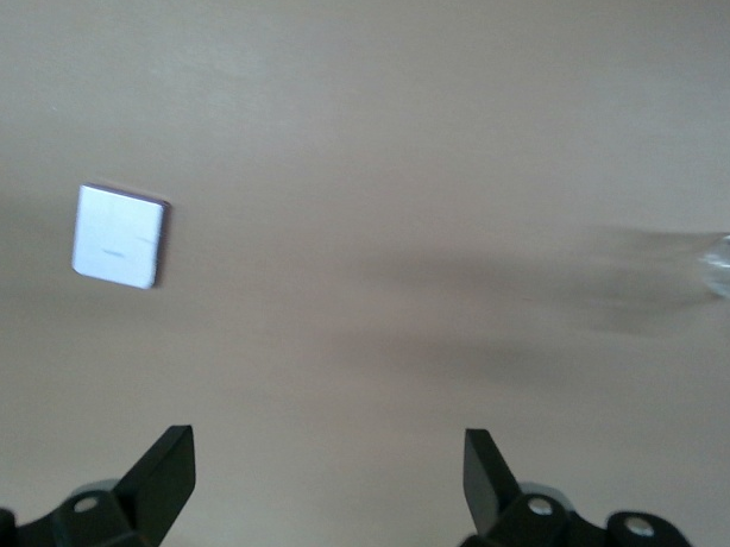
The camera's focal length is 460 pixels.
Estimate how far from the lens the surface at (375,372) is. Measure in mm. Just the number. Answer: 471
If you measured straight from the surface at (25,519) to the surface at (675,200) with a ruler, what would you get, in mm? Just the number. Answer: 767
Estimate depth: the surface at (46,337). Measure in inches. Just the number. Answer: 18
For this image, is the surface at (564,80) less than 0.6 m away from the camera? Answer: yes
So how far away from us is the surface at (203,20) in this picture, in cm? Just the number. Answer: 40
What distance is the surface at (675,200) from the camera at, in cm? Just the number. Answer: 43
